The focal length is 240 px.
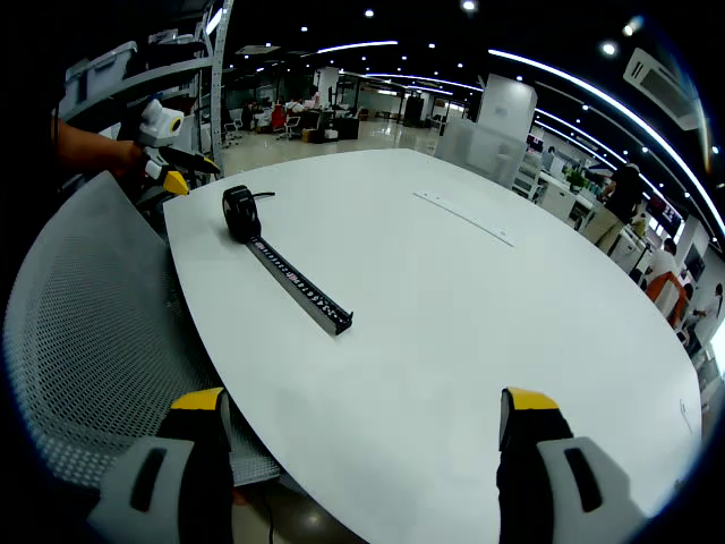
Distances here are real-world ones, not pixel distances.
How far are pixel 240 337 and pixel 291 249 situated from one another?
0.563 feet

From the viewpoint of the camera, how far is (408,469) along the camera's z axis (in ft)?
0.531

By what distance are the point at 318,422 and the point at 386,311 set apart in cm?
16.0

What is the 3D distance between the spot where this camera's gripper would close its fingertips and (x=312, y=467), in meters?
0.115

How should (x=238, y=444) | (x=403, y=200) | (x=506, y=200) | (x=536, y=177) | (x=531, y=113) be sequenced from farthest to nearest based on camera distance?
(x=531, y=113), (x=536, y=177), (x=506, y=200), (x=403, y=200), (x=238, y=444)

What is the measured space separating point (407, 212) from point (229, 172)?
3.136m

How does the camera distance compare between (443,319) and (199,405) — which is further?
(443,319)

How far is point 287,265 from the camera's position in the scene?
0.321 metres

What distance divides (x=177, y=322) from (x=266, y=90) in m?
6.736

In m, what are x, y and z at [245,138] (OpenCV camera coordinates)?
(-2.706, -3.140, 4.149)

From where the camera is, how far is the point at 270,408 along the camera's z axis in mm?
189

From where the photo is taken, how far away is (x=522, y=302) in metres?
0.348

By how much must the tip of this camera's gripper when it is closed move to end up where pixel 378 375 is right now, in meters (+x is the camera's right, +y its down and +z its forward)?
(0.008, 0.037, 0.108)

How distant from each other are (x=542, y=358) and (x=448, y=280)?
0.194m

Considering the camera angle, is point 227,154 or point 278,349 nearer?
point 278,349

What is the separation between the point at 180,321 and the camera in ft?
0.841

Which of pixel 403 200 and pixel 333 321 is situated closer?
pixel 333 321

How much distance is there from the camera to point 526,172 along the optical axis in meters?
2.257

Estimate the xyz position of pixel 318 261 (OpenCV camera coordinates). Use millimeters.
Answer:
(-72, -28, 355)

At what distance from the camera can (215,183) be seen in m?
0.567

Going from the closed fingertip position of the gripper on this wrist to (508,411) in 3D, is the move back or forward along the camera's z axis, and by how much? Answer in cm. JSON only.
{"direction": "back", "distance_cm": 4.4}

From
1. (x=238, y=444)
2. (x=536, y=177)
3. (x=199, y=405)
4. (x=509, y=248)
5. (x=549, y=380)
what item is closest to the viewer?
(x=199, y=405)

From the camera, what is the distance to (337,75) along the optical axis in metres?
4.384

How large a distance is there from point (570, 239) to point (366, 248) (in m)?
0.803

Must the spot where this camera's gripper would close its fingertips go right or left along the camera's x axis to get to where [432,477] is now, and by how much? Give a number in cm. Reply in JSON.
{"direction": "right", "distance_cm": 5.5}

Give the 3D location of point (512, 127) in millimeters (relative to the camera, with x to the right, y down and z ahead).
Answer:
(3789, -3970, 4432)

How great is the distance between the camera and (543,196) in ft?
7.213
